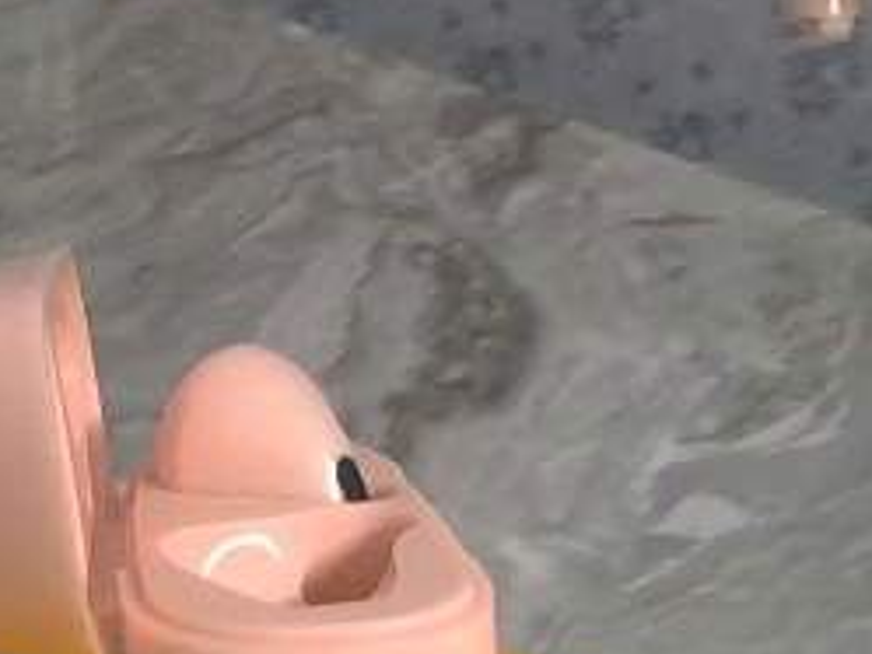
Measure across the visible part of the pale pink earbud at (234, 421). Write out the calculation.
Real size ≈ 1.2 cm
Edges: (162, 416), (340, 429)
Size in pixels = √((340 − 162)² + (429 − 416)²) = 178 px
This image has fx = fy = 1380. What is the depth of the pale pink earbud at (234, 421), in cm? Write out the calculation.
Depth = focal length × real size ÷ size in pixels = 1380 × 1.2 ÷ 178 = 9.3 cm
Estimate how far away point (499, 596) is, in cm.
44.4
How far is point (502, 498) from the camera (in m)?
0.480
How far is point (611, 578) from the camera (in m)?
0.453
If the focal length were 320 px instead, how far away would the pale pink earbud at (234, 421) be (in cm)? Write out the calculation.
Depth = focal length × real size ÷ size in pixels = 320 × 1.2 ÷ 178 = 2.2 cm
